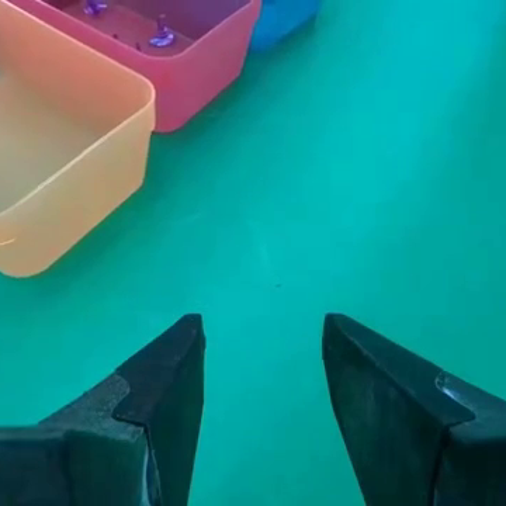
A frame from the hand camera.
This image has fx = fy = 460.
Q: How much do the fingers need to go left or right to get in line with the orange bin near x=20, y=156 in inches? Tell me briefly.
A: Probably 5.8 in left.
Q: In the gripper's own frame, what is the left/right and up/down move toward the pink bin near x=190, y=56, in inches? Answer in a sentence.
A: Go 1.2 in left and 3.0 in up.
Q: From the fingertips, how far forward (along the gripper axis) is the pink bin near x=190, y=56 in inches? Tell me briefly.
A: Estimated 8.9 in.
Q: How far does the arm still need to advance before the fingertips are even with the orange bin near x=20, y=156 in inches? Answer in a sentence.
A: It's 8.5 in.
